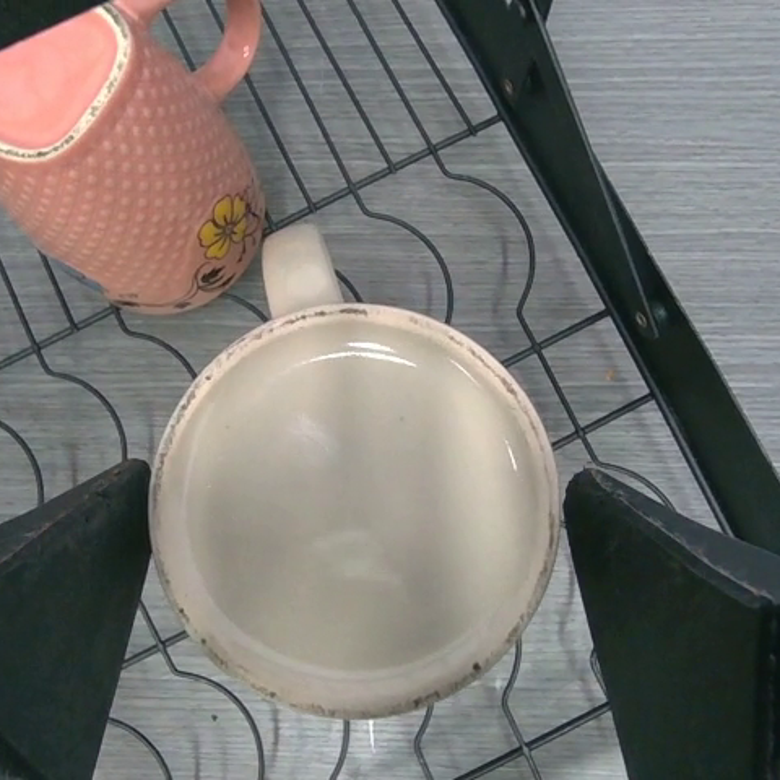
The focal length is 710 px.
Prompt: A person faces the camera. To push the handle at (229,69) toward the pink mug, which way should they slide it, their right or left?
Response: Right.

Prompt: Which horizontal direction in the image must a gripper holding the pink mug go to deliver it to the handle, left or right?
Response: Right.

